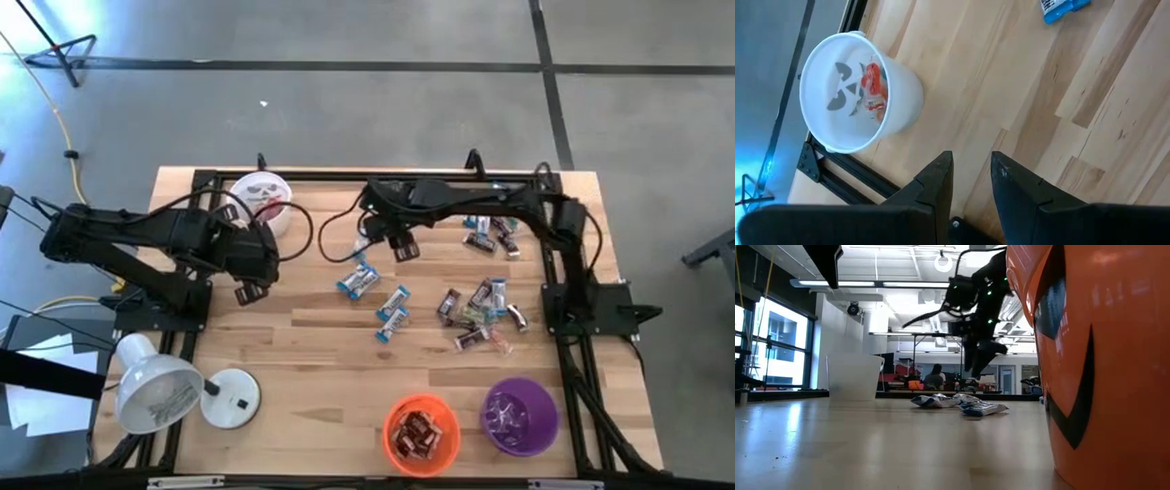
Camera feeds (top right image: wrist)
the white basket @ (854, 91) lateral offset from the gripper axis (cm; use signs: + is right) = -18
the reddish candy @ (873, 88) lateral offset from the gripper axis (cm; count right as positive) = -13
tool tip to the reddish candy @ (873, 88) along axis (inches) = 9
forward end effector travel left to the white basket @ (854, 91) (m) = 0.26
